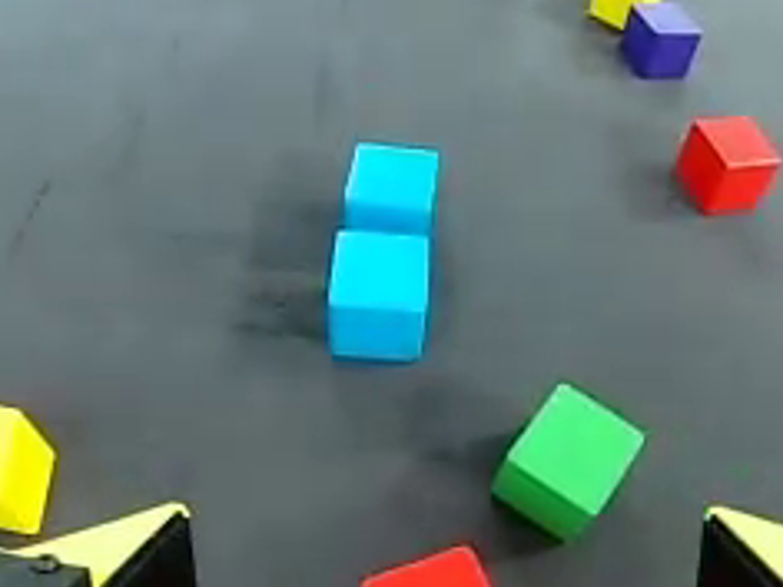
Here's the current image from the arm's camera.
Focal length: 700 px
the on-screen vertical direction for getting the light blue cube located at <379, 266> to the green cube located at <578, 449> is down
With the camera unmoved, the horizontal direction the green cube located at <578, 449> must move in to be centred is left.
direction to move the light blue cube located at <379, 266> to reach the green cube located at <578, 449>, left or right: right
